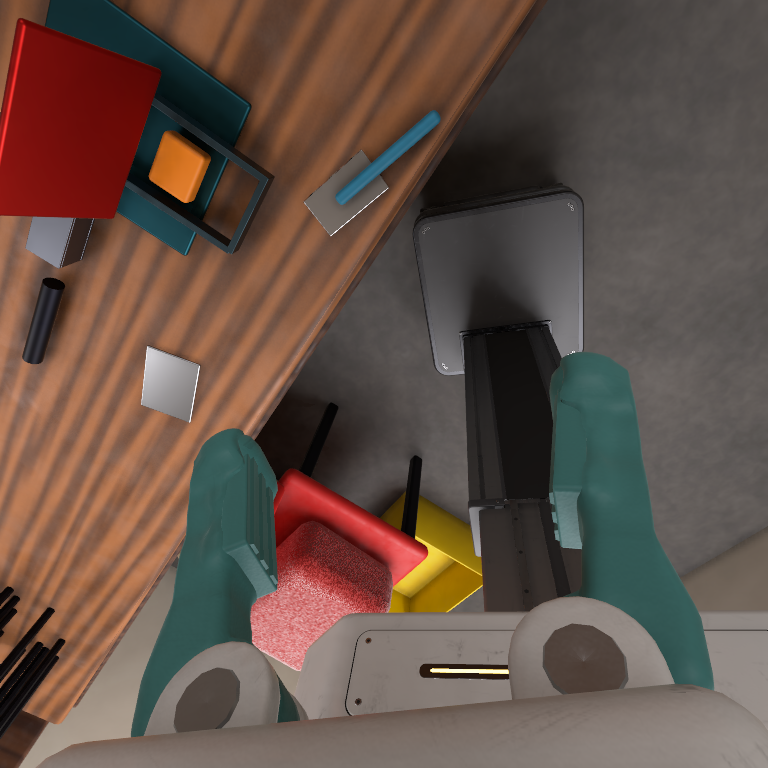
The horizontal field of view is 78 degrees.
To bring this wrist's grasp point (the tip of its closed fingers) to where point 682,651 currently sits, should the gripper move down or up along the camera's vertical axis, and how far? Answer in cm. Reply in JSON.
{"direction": "down", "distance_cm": 2.1}

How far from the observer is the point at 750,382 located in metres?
1.506

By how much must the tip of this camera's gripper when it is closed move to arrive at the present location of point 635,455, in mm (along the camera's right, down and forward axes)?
(40, 2, -38)

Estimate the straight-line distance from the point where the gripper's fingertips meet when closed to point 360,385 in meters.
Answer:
1.578

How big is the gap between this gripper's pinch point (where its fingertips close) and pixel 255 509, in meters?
0.041

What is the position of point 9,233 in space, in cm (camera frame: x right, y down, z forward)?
(-49.2, -19.8, 62.5)

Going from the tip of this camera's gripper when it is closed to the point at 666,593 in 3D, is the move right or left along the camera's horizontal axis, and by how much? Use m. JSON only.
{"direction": "right", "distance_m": 0.032}

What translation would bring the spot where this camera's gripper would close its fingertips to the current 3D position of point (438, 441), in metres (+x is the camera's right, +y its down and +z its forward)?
(0.198, 0.203, 1.651)

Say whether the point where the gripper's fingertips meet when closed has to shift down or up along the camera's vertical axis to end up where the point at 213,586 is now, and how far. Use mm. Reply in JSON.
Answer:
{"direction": "down", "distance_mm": 26}

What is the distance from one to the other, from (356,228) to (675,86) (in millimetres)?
1101

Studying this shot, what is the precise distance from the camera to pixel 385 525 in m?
1.397

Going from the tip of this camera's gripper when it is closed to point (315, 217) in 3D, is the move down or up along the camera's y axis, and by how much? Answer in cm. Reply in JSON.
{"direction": "up", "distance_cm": 20.8}

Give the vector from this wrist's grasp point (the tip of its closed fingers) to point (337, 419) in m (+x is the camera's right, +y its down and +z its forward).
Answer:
(-0.179, 0.122, 1.662)

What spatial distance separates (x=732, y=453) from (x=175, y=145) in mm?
1881

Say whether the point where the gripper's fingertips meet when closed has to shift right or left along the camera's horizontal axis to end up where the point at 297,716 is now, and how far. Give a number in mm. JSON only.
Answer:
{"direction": "left", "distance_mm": 18}

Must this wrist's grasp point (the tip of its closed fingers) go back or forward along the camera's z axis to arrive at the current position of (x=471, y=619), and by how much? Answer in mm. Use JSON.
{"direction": "forward", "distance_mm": 164}

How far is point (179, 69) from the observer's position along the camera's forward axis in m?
0.499

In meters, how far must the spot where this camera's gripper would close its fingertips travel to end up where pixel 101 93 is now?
0.489

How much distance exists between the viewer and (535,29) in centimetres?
114.5

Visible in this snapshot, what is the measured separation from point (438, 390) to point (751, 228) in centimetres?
99.5
